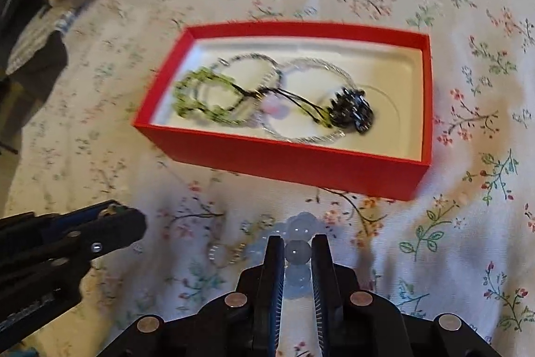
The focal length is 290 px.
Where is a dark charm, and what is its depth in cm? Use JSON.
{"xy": [350, 109], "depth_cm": 15.6}
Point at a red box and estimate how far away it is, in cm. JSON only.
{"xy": [264, 157], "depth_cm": 16.1}
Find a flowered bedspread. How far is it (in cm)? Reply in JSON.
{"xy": [534, 231], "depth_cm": 14.1}
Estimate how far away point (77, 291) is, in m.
0.078
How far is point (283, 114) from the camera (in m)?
0.170
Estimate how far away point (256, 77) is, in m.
0.184
